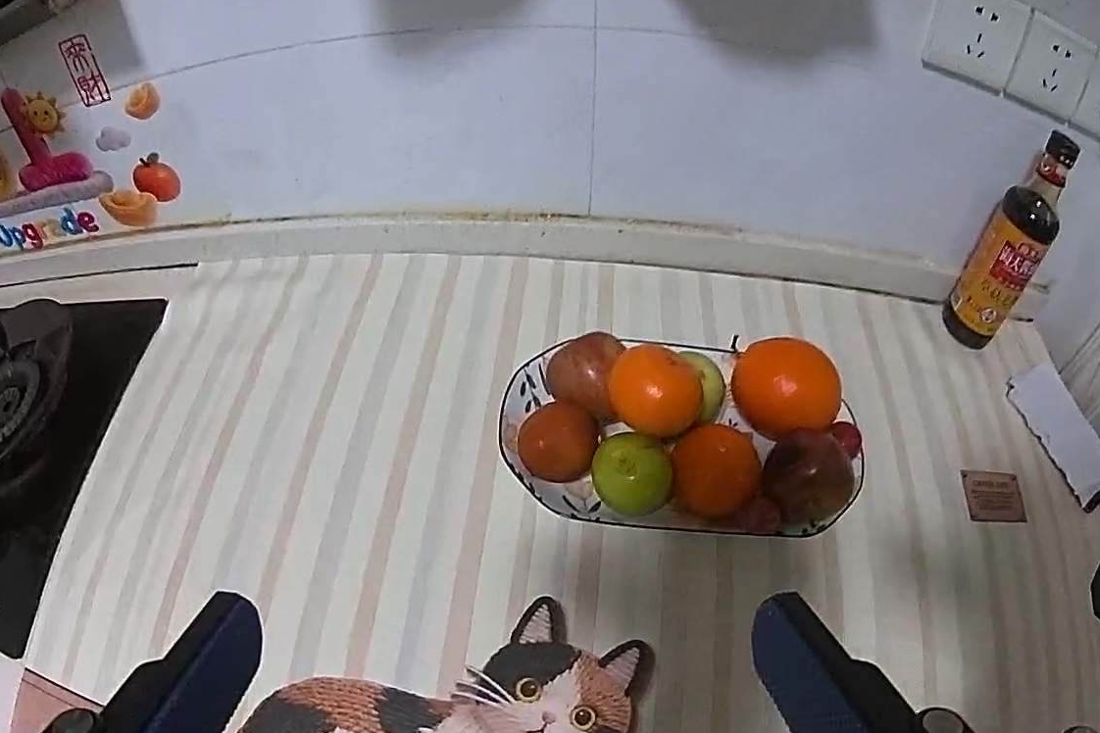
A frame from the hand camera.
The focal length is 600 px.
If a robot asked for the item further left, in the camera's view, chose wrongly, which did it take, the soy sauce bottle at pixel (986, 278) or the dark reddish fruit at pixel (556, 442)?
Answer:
The soy sauce bottle.
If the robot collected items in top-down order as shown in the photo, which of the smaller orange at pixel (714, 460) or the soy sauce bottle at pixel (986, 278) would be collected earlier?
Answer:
The soy sauce bottle.
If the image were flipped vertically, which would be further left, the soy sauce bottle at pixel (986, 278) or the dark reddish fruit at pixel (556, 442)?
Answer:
The dark reddish fruit.
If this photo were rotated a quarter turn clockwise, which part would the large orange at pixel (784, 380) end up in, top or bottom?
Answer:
Bottom.
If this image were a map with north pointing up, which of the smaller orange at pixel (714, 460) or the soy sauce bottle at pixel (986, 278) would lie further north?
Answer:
The soy sauce bottle.
